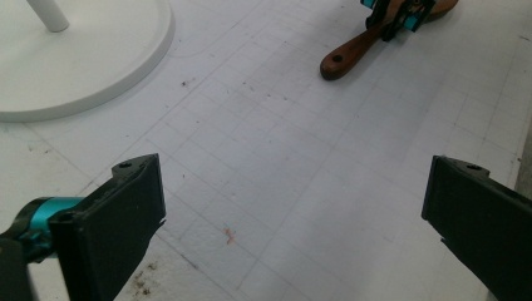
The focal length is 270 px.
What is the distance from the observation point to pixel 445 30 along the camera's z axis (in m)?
0.285

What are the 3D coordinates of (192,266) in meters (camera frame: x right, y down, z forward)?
(-0.045, 0.071, 0.165)

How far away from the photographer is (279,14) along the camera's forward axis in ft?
0.956

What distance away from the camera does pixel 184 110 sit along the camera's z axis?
0.224m

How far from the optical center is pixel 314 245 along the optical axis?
0.173 meters

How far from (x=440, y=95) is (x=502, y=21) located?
0.150 m

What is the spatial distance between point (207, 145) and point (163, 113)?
1.95 inches

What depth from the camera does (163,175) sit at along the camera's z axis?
0.195m

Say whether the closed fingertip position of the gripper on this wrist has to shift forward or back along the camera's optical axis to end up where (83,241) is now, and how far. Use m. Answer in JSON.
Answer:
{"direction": "back", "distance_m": 0.059}

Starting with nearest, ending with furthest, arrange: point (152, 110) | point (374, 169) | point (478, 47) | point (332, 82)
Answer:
point (374, 169) < point (152, 110) < point (332, 82) < point (478, 47)

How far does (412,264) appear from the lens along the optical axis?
169 mm

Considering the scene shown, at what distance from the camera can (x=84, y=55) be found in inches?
9.48

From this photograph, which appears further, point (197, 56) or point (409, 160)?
point (197, 56)

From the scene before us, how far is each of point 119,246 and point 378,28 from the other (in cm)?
28.6

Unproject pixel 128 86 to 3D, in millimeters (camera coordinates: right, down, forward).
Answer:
(-118, -56, 233)

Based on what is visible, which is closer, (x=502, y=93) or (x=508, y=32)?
(x=502, y=93)

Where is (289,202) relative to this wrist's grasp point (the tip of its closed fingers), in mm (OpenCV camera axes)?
(6, 28, 73)

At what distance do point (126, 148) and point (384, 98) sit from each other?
215 millimetres

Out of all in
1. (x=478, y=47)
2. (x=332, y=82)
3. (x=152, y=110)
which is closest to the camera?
(x=152, y=110)

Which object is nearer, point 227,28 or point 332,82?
point 332,82

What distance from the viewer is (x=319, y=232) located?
17.7cm

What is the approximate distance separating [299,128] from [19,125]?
22.2cm

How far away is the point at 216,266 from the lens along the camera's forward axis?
16.5 cm

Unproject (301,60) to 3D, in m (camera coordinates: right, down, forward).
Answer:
(0.034, -0.085, 0.256)

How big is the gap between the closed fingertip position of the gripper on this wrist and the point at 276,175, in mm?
84

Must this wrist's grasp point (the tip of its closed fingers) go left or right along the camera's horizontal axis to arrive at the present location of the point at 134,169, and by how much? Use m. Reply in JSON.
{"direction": "left", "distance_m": 0.048}

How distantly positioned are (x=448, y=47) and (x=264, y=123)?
210 mm
